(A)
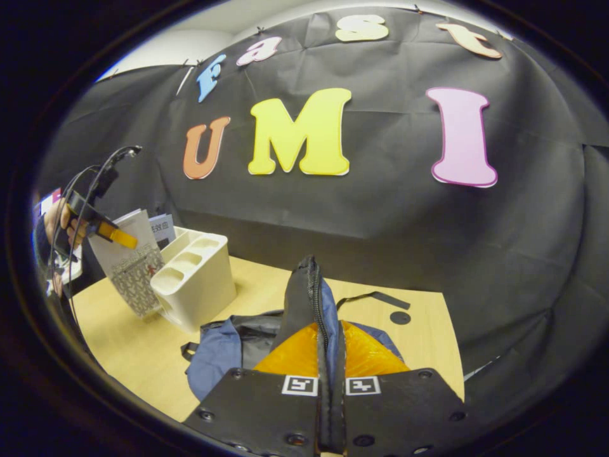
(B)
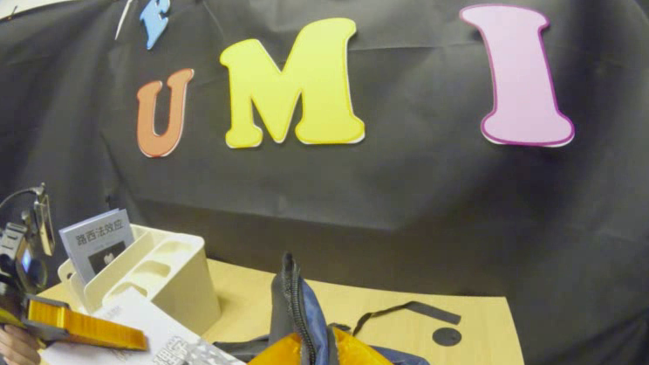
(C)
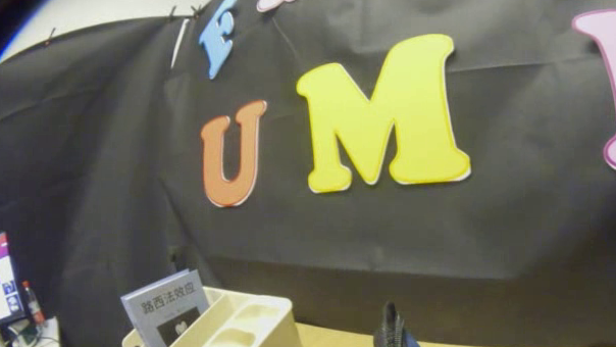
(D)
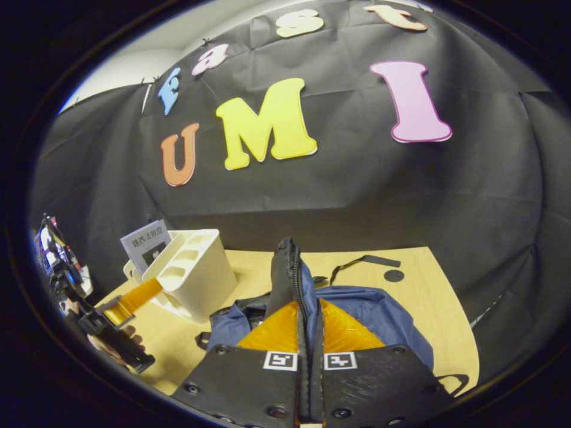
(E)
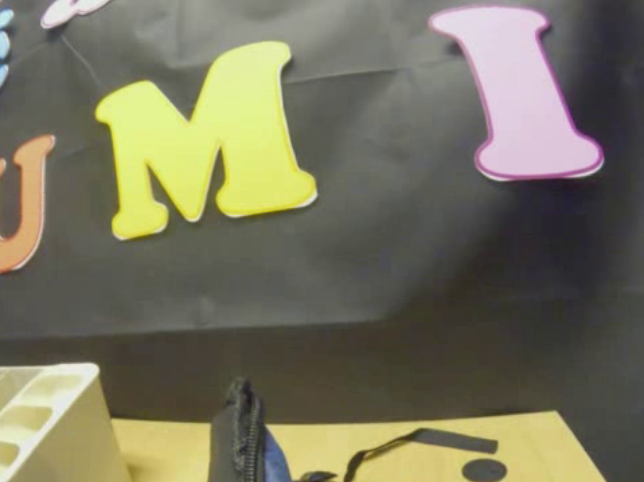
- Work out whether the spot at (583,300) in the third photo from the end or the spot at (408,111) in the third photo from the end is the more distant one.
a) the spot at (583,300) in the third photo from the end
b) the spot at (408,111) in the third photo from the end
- b
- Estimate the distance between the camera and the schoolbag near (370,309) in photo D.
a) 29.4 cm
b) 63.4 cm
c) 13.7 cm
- a
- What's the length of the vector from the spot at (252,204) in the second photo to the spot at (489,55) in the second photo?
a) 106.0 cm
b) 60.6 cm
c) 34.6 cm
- b
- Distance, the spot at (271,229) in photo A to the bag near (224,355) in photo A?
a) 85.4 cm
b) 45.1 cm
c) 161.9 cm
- b
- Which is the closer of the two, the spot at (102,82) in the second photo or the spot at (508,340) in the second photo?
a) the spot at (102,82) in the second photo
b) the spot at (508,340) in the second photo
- b
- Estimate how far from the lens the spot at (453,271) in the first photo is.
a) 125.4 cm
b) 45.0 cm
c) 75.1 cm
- b
